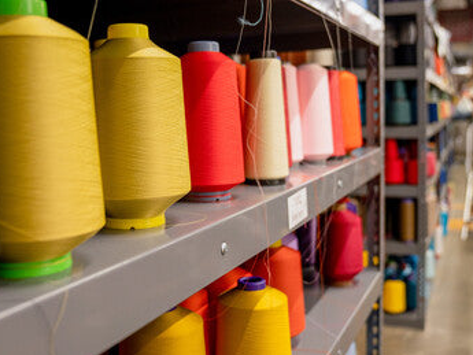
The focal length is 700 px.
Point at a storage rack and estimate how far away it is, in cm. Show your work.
Position in the image: (421, 140)
Endpoints: (416, 326), (418, 0)
Size in pixels = sqrt((418 - 416)^2 + (326 - 0)^2) = 326 px
Physical size: about 185.5 cm
Depth = focal length * physical size / size in pixels = 700 * 185.5 / 326 = 398.3 cm
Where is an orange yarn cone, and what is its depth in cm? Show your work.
Position in the image: (285, 281)
Endpoints: (273, 248), (302, 331)
Size in pixels = sqrt((302 - 273)^2 + (331 - 248)^2) = 88 px
Physical size: about 19.3 cm
Depth = focal length * physical size / size in pixels = 700 * 19.3 / 88 = 153.5 cm
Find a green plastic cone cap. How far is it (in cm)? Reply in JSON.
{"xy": [17, 6], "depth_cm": 71.5}
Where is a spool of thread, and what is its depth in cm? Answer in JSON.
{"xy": [40, 136], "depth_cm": 68.9}
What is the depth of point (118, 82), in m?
0.87
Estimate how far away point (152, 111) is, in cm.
87.5
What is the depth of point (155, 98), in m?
0.88
